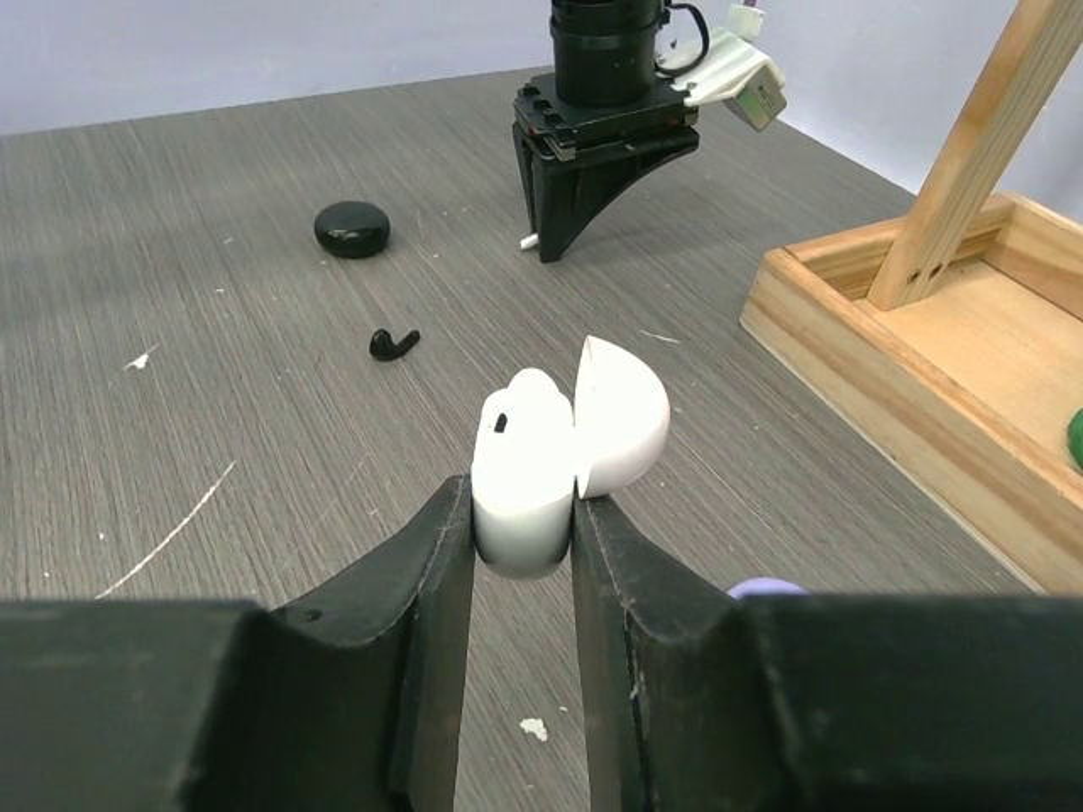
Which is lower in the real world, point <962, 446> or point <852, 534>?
point <852, 534>
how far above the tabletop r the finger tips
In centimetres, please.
13.0
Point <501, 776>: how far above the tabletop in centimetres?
0.0
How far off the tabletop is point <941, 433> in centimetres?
3.4
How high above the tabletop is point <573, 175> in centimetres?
6.9
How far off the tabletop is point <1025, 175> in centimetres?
3.8
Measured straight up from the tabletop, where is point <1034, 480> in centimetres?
4.6
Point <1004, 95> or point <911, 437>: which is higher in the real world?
point <1004, 95>
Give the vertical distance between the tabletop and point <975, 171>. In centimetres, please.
9.9
